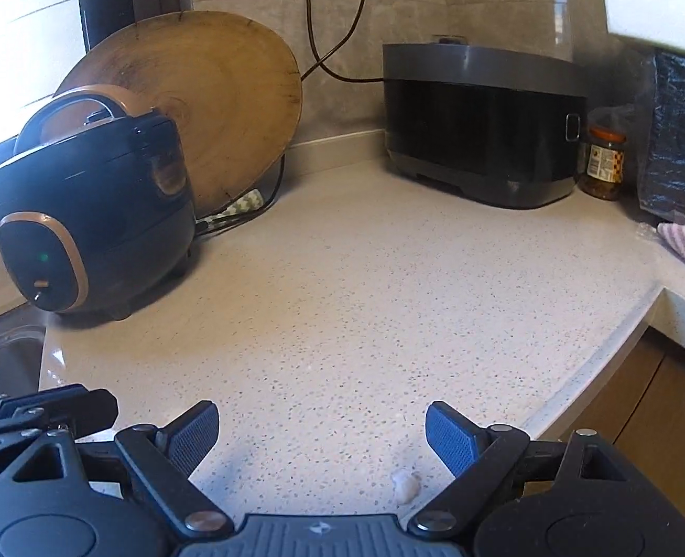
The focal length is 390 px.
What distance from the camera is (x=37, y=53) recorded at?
0.421 m

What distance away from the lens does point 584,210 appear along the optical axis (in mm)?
508

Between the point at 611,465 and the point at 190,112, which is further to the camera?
the point at 190,112

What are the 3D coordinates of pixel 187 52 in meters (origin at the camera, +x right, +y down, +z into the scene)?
(-0.213, -0.326, 0.457)

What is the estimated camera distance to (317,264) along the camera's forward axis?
404mm

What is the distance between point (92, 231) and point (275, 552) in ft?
1.023

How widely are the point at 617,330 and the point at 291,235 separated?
0.371 meters

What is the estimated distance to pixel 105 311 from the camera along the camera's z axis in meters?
0.360

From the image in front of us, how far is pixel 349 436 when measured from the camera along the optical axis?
0.219 m

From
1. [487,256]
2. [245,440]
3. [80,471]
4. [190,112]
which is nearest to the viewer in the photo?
[80,471]

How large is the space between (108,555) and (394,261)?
1.227 feet

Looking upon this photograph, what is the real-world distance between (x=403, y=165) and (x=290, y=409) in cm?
48.9

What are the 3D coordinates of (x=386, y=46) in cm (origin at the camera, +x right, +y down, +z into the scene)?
(7.4, -37.3, 54.8)

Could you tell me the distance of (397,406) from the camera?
0.237 meters

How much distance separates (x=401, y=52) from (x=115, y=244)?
0.480 metres

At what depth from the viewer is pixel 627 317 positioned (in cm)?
28.8

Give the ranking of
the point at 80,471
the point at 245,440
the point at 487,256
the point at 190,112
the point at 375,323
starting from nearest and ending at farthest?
the point at 80,471
the point at 245,440
the point at 375,323
the point at 487,256
the point at 190,112

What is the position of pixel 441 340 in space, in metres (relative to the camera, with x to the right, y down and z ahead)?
(0.075, 0.046, 0.288)

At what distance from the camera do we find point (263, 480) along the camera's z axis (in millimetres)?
194

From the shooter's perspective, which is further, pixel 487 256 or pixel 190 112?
pixel 190 112

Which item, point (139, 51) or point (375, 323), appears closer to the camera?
point (375, 323)

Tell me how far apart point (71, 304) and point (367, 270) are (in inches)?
11.23

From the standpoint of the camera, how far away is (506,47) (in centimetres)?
65.2
